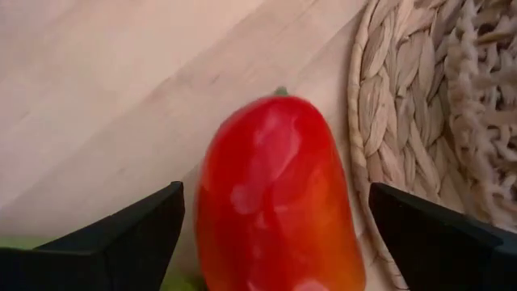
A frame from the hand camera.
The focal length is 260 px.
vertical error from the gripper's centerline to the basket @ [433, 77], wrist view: up by 4.0 cm
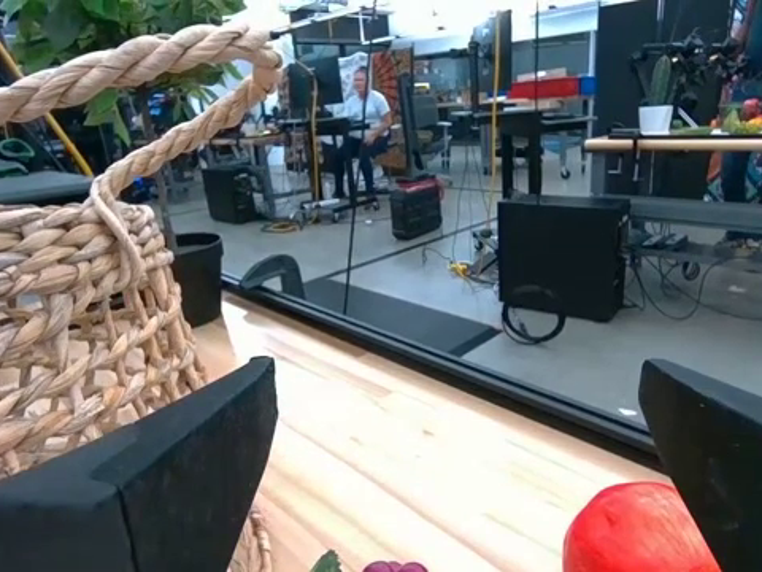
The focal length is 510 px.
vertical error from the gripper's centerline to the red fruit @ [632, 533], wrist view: down by 12.3 cm
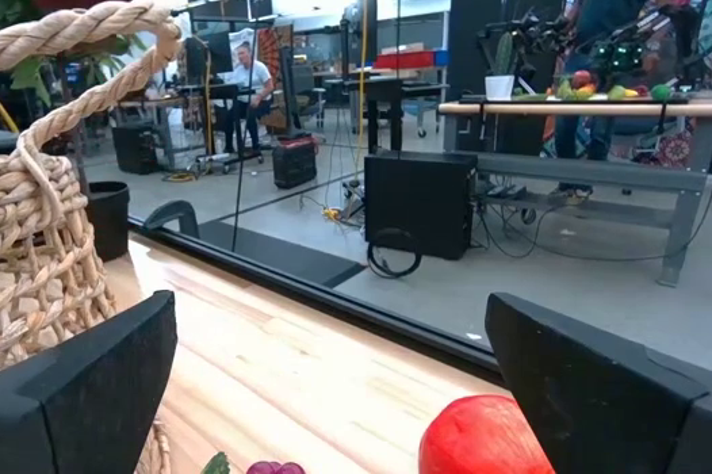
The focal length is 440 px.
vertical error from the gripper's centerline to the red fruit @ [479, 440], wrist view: down by 12.2 cm
